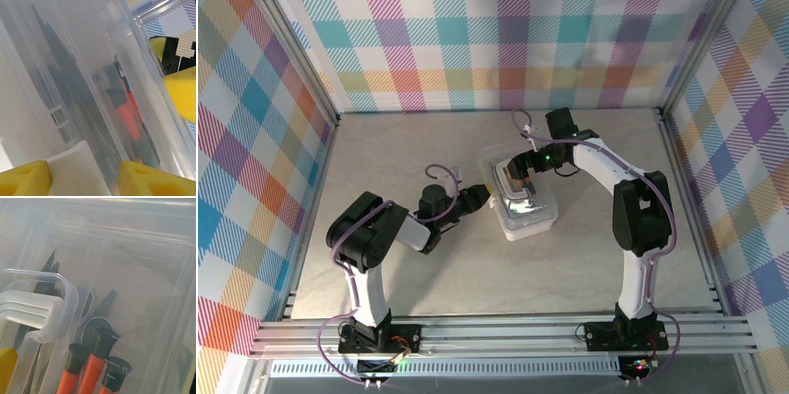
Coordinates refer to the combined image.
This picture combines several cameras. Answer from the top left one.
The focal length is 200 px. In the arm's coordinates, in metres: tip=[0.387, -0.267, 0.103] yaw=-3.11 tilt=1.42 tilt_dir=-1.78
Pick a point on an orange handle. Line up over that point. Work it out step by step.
Orange handle: pixel (128, 118)
Spot straight below the gripper: (82, 172)
Offset right in the picture ≈ 0.009 m
Offset up in the picture ≈ 0.027 m
Picture right, in the arm's axes = (cos(yaw), sin(yaw)) = (cos(-3.11), sin(-3.11)) = (-1.000, -0.032)
Picture up, in the arm's axes = (-sin(yaw), cos(yaw)) = (0.032, -1.000)
Move = offset right × picture right + offset up × picture up = 0.009 × (-1.000, -0.032) + 0.027 × (0.032, -1.000) = (-0.008, -0.027) m
Target = tip + move = (0.387, -0.267) + (-0.008, -0.027) = (0.379, -0.294) m
Length of the move = √((-0.008)² + (-0.027)²) = 0.028 m
Lined up before the move (within 0.02 m)? 0.028 ≥ 0.02, so no
